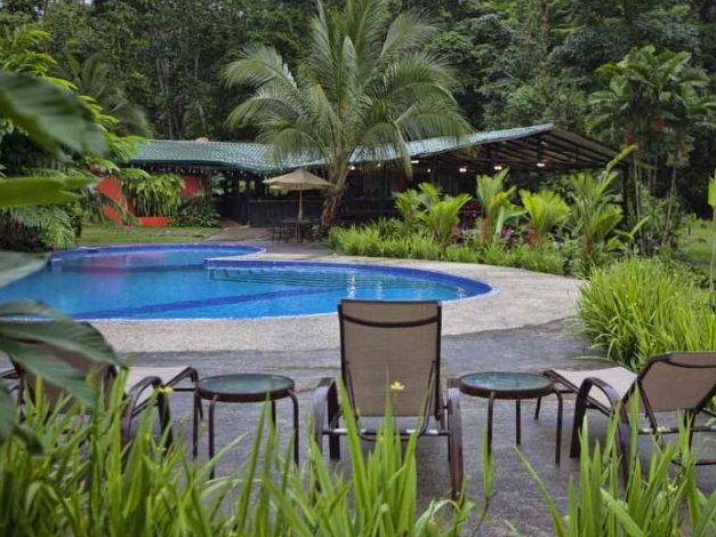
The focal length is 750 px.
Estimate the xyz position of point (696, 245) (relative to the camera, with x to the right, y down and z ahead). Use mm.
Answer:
(10655, -738, 23611)

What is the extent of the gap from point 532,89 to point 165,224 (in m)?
13.5

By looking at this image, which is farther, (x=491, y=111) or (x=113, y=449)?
(x=491, y=111)

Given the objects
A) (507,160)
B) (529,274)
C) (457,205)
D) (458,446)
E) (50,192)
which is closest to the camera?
(50,192)

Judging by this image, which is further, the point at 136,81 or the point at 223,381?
the point at 136,81

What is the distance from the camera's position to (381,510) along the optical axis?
1.73 meters

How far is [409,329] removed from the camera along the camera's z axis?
11.8 feet

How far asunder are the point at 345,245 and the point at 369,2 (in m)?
5.93

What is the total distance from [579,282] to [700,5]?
23360 mm

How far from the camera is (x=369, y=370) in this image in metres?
3.60

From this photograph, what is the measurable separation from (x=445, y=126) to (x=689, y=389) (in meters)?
14.7

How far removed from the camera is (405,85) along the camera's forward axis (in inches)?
704

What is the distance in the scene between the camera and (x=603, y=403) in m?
3.65

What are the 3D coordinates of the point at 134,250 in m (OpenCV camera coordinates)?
(-5.82, -0.46, 19.57)

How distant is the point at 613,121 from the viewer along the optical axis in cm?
1728

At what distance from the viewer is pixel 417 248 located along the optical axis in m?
15.9

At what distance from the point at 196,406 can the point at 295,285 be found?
33.7 ft

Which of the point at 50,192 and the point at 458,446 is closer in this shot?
the point at 50,192

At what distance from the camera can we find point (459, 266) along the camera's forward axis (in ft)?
45.1

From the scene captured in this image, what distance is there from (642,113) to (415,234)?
5.73m

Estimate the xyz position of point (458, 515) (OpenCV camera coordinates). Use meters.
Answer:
(0.25, 0.61, 1.87)

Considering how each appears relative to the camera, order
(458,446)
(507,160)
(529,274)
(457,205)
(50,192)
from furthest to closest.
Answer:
(507,160) > (457,205) > (529,274) > (458,446) > (50,192)

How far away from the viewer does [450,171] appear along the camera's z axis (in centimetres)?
2395
